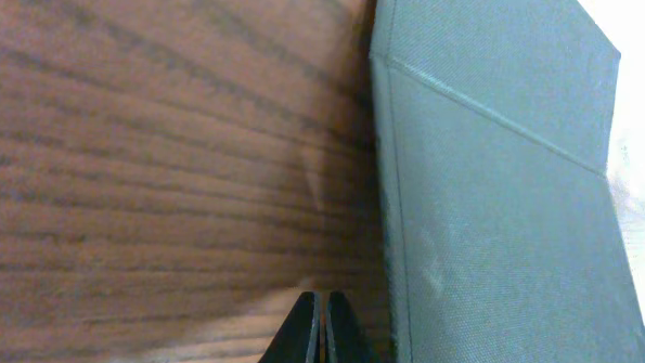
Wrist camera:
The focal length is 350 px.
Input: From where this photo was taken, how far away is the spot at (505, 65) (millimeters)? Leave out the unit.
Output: 147
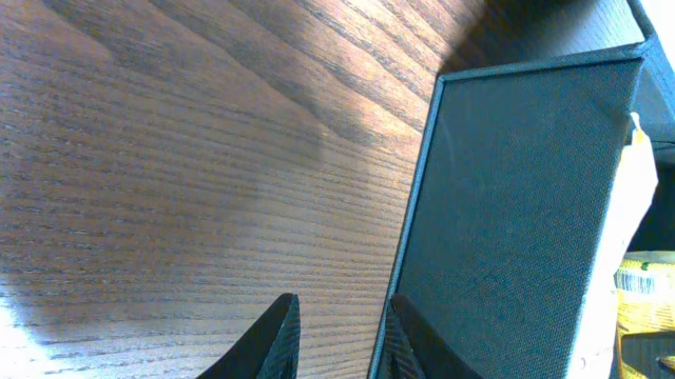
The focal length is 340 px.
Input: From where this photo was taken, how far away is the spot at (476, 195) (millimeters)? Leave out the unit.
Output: 147
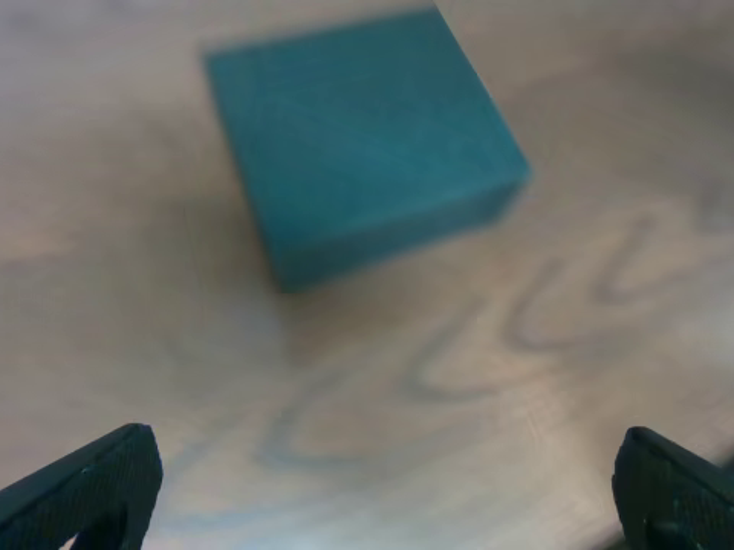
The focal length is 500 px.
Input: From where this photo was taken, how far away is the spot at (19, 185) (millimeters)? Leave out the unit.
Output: 416
